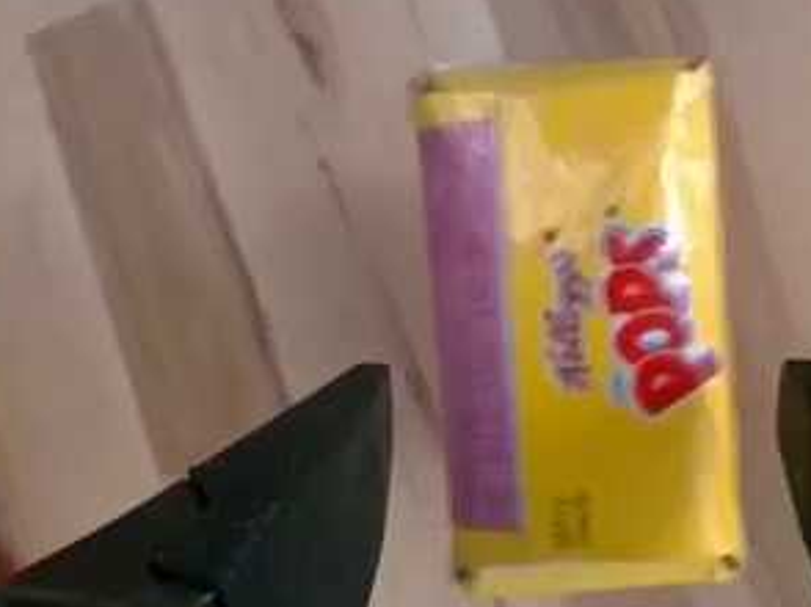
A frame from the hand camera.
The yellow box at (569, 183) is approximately 3.8 centimeters in width.
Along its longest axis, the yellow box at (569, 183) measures 6.8 centimeters.
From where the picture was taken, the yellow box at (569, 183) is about 11.8 centimeters away.
